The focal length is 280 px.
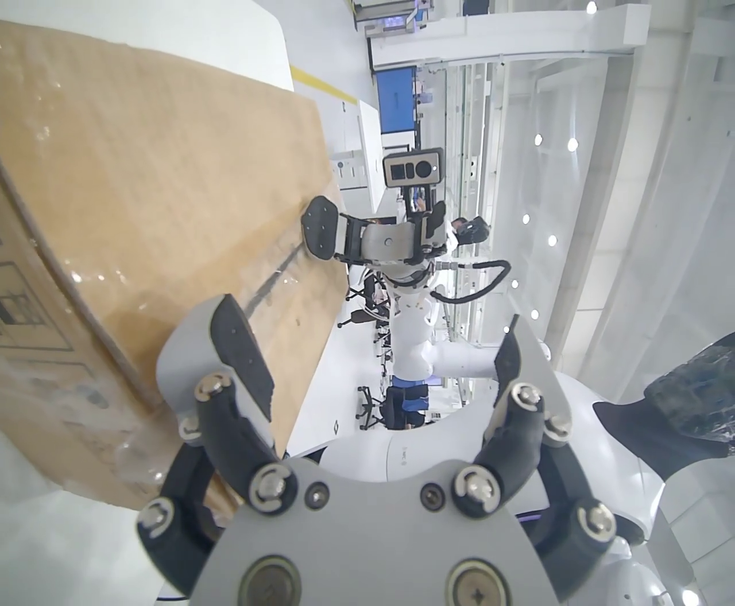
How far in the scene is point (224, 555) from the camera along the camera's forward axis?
0.153 feet

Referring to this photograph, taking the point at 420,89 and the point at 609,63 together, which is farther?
the point at 420,89

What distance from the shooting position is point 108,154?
8.7cm

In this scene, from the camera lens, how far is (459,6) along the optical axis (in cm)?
434.2

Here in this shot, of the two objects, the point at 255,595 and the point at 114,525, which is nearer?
the point at 255,595

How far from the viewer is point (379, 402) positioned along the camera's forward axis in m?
4.146

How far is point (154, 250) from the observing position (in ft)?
0.339

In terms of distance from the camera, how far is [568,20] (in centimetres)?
357.4

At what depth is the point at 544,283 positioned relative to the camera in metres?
6.033

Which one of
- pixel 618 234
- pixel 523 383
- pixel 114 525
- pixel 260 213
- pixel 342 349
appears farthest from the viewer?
pixel 618 234

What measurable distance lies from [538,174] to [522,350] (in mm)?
7091

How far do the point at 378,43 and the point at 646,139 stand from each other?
4.702 metres

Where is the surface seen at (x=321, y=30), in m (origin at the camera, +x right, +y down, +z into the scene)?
(-0.577, -2.892, 2.743)

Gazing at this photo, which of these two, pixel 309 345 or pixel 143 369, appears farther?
pixel 309 345

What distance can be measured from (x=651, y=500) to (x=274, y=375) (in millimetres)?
577

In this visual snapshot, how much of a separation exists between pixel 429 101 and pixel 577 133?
2.974m

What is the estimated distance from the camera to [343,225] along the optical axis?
274mm

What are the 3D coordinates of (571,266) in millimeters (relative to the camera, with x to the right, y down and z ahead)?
(3912, -726, 5381)

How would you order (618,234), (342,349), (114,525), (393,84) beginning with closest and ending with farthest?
1. (114,525)
2. (342,349)
3. (618,234)
4. (393,84)

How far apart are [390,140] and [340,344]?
4.662 meters

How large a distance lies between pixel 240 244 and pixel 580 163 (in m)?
6.253

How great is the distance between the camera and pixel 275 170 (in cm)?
20.0

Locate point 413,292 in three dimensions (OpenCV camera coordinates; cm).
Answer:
(5.2, -1.4, 37.2)
